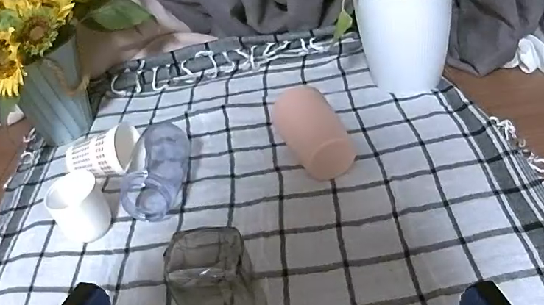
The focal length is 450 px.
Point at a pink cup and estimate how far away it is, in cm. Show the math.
Pixel: (304, 117)
Opposite edges: (284, 92), (342, 173)
Size in the image = sqrt((342 - 284)^2 + (173 - 92)^2) = 100 px
Actual size: about 12.1 cm
Depth = focal length * actual size / size in the image = 450 * 12.1 / 100 = 54.5 cm
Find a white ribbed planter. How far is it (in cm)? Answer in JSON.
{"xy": [406, 31], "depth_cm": 55.6}
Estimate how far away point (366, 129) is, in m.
0.575
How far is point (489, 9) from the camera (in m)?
0.596
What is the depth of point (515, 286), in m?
0.353
